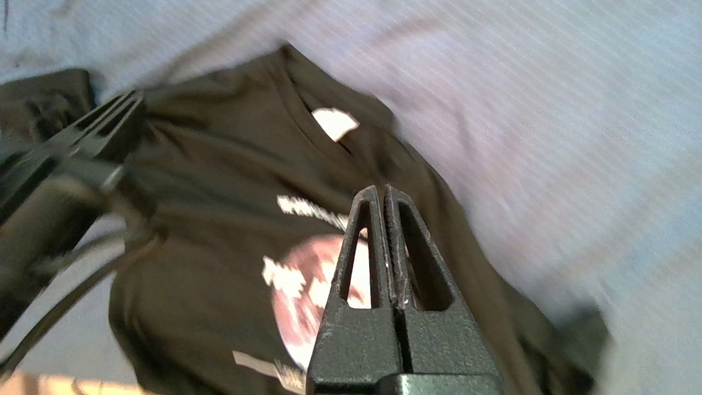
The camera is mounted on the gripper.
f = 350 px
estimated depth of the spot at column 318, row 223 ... 317 millimeters
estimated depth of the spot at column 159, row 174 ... 343 millimeters
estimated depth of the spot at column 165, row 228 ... 346 millimeters
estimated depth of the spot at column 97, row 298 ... 371 millimeters
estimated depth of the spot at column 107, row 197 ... 216 millimeters
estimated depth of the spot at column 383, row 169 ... 304 millimeters
